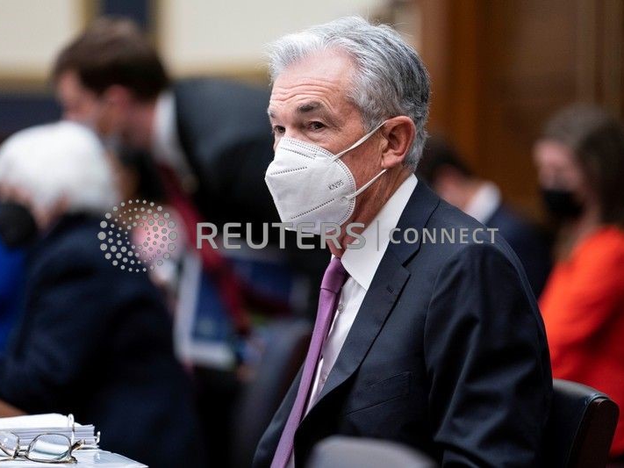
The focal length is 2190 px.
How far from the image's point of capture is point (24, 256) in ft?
27.2

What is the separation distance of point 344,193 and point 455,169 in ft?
17.3

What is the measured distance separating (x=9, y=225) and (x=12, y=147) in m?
0.22

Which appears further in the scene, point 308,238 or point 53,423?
point 308,238

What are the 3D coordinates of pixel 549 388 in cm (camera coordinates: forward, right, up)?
(319, 35, -22)

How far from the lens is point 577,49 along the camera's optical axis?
8.81m

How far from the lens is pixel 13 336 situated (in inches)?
234

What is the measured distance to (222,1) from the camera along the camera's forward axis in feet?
47.1

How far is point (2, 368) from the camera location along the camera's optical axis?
5.61m

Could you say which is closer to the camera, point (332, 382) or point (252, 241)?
point (332, 382)

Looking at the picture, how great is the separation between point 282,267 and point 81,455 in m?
4.56

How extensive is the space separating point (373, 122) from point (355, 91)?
0.21 feet

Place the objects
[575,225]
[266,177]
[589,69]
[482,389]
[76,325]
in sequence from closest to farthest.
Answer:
[482,389] < [266,177] < [76,325] < [575,225] < [589,69]

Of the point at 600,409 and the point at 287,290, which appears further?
the point at 287,290

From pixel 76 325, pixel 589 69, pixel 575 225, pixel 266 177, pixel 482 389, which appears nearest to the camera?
pixel 482 389

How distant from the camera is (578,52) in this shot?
8797 millimetres

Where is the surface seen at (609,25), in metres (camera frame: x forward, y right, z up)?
(8.52, 1.16, 0.81)

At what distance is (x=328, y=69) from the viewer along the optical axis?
3383 millimetres

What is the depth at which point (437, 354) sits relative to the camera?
3097 millimetres

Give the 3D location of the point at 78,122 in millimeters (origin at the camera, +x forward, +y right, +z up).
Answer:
(7038, -751, 358)

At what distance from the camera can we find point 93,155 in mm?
5586

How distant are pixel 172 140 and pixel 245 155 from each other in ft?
1.48

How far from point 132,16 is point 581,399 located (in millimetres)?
12025
